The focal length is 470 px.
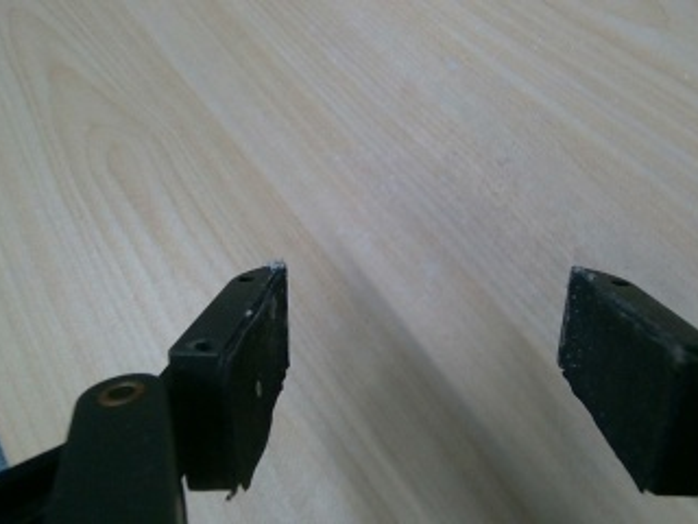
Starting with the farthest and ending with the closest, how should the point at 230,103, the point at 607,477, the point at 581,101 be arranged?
the point at 230,103, the point at 581,101, the point at 607,477

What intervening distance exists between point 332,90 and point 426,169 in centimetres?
4.4

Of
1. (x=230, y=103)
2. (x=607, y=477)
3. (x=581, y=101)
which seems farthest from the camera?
(x=230, y=103)

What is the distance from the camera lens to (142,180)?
16.4 cm

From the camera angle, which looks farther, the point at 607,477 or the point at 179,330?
the point at 179,330

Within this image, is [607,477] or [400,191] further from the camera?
[400,191]

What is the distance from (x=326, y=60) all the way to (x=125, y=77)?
7.7 cm

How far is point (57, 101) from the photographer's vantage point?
183mm

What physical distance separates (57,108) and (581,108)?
184 mm

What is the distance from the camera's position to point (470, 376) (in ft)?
0.402

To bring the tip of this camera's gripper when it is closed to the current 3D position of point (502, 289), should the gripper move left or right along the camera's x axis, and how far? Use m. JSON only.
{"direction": "right", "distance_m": 0.027}

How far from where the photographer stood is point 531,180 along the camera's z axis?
0.136m

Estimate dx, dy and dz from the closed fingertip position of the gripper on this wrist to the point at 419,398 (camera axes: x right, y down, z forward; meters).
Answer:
(0.003, 0.027, 0.012)

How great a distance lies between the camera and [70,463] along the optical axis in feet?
0.183

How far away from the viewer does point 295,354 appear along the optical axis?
13.4cm

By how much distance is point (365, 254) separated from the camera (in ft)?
0.457

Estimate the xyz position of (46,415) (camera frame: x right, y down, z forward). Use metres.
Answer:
(-0.088, 0.045, 0.143)

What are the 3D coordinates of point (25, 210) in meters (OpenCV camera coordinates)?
(-0.111, -0.018, 0.169)

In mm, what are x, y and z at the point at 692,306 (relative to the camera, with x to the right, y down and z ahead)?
(90, 12, 117)

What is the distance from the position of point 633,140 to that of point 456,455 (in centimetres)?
10.3

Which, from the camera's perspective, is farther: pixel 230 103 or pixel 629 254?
pixel 230 103

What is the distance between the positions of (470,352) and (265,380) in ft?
0.204

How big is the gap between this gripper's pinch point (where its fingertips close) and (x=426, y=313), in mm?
20

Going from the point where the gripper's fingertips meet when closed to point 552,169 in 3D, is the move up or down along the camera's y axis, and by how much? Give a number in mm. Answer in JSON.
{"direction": "up", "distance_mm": 36}

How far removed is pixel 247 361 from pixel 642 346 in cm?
6.2

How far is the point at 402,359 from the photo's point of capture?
0.128 metres

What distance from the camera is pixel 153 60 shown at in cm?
18.0
